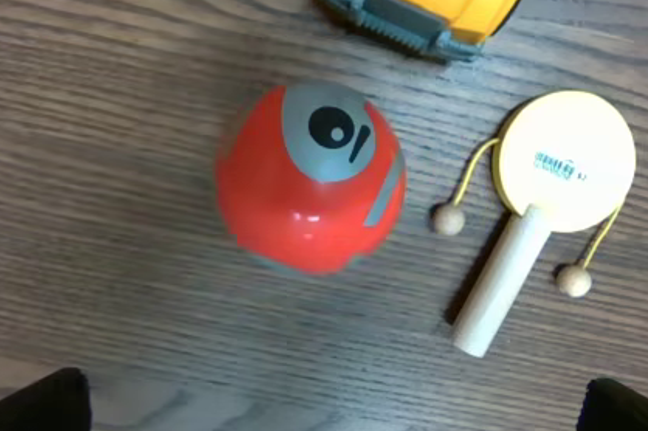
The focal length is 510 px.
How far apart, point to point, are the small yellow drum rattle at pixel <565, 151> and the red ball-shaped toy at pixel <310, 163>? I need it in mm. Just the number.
101
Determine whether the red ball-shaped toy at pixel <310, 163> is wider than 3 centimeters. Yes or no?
yes
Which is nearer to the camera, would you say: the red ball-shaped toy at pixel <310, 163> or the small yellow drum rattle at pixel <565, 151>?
red ball-shaped toy
